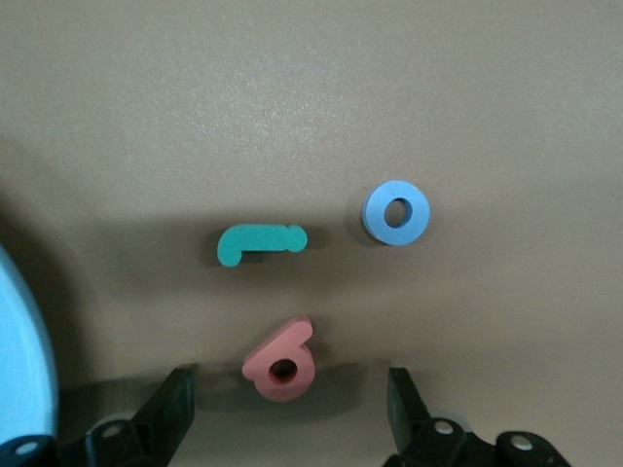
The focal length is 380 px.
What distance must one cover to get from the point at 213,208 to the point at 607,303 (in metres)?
0.176

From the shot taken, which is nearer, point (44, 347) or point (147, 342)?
point (44, 347)

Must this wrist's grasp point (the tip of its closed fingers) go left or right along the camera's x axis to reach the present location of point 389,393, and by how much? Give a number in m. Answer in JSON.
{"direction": "right", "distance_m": 0.040}

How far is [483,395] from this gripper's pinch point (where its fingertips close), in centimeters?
8.6

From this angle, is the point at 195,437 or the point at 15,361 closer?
the point at 15,361

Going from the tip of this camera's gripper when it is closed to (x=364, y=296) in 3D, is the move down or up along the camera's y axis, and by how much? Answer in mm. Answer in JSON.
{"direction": "up", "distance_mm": 38}

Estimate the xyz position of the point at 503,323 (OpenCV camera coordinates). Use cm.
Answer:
(8.3, 3.7, 16.4)

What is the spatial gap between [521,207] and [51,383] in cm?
18.5

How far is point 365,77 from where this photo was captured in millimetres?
143

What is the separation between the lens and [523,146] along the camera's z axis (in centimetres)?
15.4

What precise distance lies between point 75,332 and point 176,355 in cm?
3.9

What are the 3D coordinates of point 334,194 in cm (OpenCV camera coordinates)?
(0.8, -1.7, 14.8)

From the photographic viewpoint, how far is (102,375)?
14.7 centimetres

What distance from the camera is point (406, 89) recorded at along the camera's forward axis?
0.477ft

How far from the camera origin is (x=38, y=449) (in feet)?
0.323

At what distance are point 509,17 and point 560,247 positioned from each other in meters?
0.097

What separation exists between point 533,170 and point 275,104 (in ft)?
0.357

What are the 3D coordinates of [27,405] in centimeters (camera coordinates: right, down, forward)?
(-10.0, 5.8, 13.1)

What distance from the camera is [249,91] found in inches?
5.49

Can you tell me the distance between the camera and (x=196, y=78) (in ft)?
0.449

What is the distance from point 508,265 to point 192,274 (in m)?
0.131

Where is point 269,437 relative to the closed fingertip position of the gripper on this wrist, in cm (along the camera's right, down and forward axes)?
(-0.9, 2.3, -0.5)

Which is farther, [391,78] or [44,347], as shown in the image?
[391,78]

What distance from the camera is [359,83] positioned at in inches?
5.64

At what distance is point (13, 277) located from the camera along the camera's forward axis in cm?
11.5
